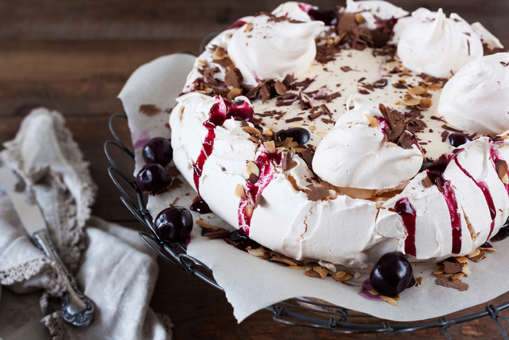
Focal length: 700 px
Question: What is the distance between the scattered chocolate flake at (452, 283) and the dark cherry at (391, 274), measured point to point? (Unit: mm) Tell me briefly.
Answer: About 40 millimetres, straight-line.

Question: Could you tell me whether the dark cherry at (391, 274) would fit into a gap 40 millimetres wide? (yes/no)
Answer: yes

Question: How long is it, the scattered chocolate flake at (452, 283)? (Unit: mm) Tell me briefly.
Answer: My estimate is 18 millimetres.

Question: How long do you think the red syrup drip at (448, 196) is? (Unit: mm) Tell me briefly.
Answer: around 54 millimetres

